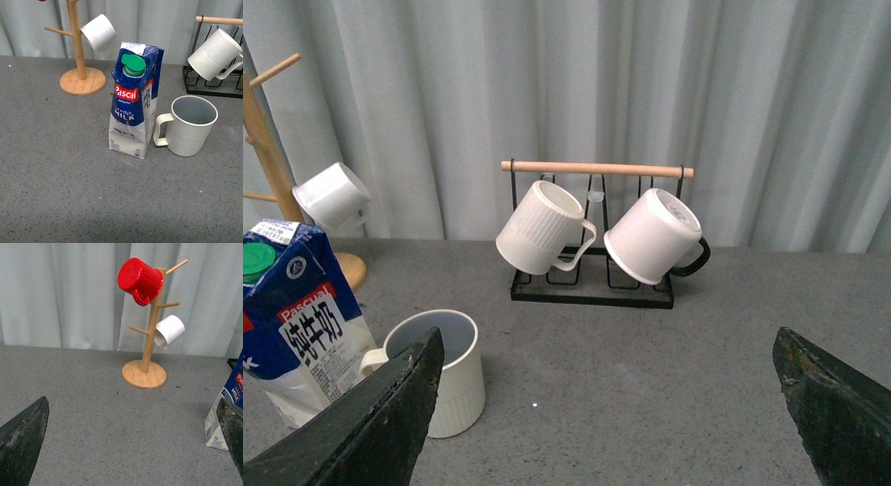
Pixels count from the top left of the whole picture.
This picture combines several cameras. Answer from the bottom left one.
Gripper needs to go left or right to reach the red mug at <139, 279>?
right
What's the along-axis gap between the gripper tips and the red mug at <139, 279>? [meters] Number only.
0.340
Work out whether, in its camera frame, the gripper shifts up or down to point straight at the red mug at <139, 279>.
up
